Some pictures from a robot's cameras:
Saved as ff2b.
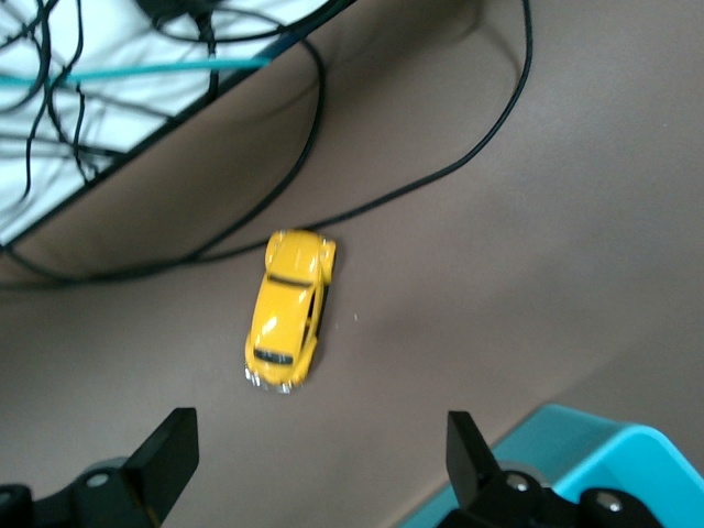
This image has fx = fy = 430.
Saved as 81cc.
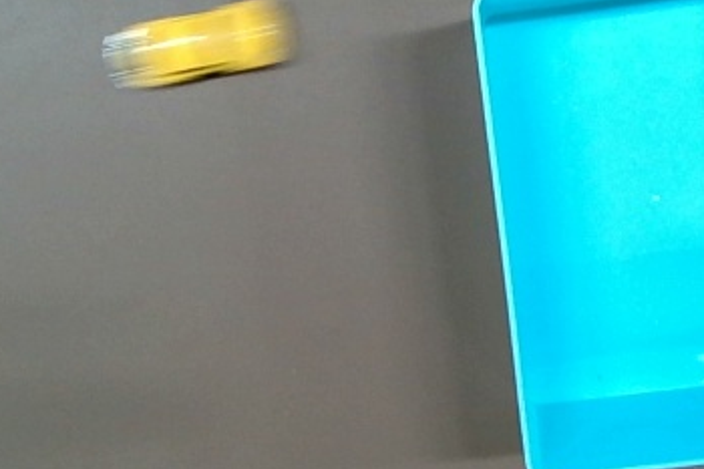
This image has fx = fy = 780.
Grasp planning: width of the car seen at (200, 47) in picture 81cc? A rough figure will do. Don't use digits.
Five centimetres.
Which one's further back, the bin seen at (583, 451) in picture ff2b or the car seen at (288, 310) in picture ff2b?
The car.
